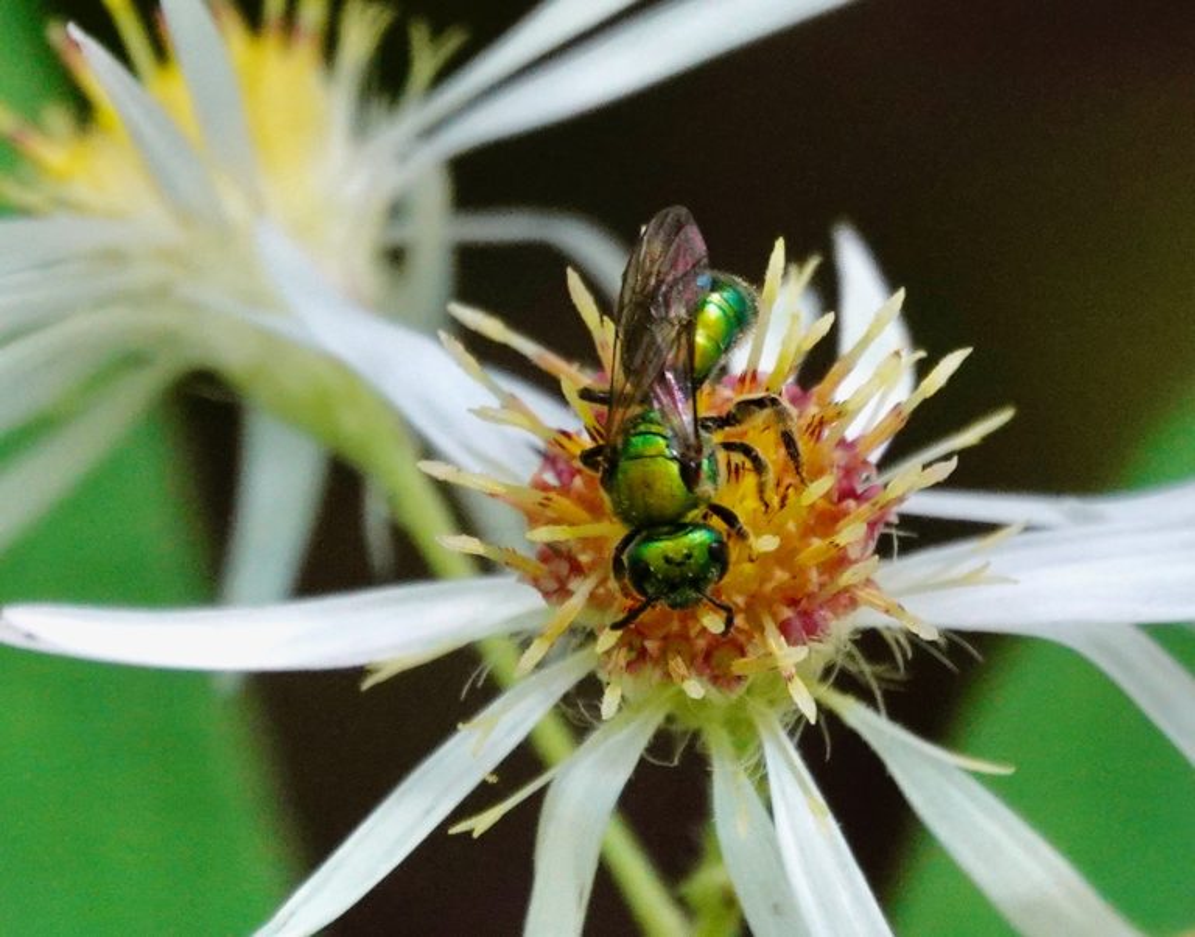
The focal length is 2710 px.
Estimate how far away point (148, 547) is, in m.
0.069
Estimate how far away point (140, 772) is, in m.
0.067
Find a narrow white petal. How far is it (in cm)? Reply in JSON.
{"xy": [405, 368], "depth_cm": 5.5}
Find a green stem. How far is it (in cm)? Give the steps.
Position in the image: (553, 730)
Endpoints: (394, 464), (674, 936)
Size in the image = √((674 − 394)² + (936 − 464)²) = 549 px
Actual size ≈ 1.1 cm
Distance = focal length × actual size ÷ size in the image = 2710 × 1.1 ÷ 549 = 5.4 cm
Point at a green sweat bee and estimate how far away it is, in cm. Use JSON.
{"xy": [666, 419], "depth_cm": 4.9}
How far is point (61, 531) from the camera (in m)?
0.069
